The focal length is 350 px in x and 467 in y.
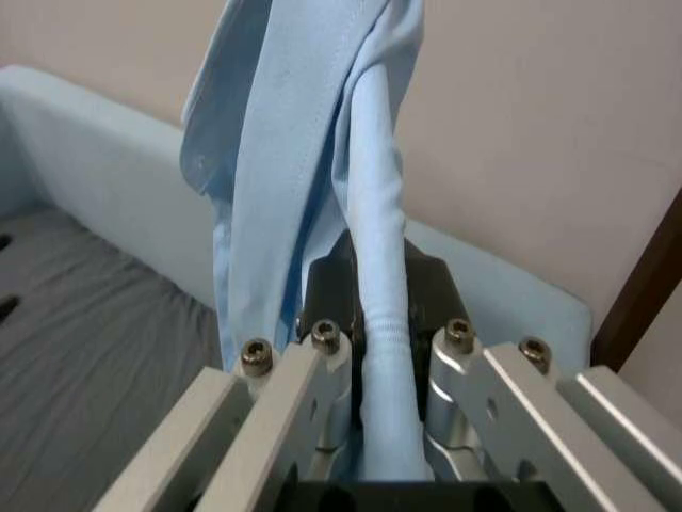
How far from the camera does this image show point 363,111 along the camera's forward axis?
12.7 centimetres

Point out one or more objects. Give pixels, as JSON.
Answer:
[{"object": "shirt", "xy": [288, 160]}]

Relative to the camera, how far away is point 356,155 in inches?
4.90
